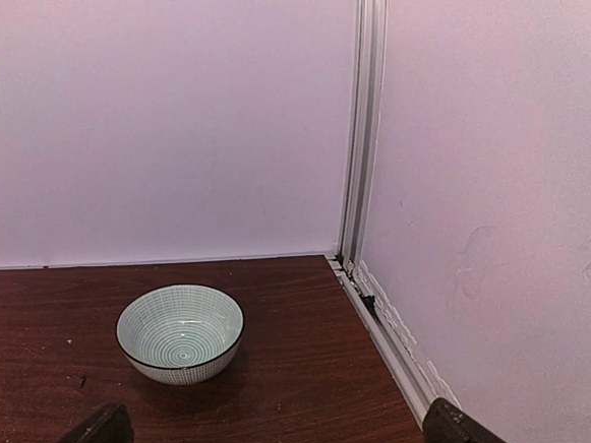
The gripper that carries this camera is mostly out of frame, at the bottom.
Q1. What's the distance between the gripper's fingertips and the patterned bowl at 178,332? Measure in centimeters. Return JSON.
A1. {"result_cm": 23.9}

